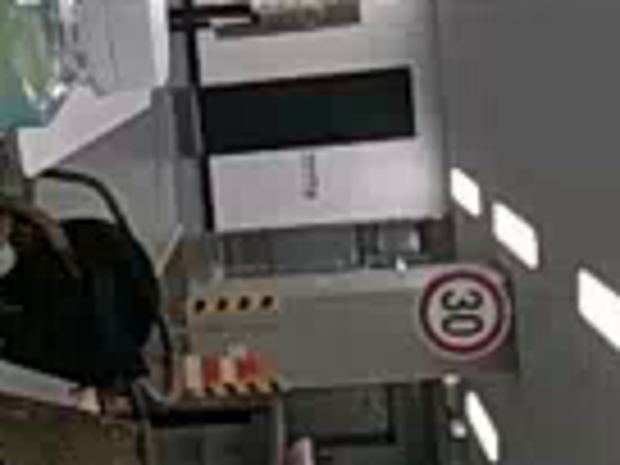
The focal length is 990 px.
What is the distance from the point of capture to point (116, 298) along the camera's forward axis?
1.765 meters

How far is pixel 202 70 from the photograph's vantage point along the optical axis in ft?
22.255

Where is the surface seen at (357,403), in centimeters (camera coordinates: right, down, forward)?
(29.4, 116.0, 708.8)

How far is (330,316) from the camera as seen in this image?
6.475 meters

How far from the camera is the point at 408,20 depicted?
6793 mm

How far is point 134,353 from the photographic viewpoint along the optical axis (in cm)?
179.3

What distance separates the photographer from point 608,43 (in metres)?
4.675

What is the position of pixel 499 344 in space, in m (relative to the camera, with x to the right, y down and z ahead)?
(1.145, 0.679, 6.528)

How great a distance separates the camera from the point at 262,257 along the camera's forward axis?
22.933 ft

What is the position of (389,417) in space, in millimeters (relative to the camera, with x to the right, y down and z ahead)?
(510, 1250, 7113)

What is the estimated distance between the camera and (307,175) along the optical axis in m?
6.895

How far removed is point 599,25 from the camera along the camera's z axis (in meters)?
4.762
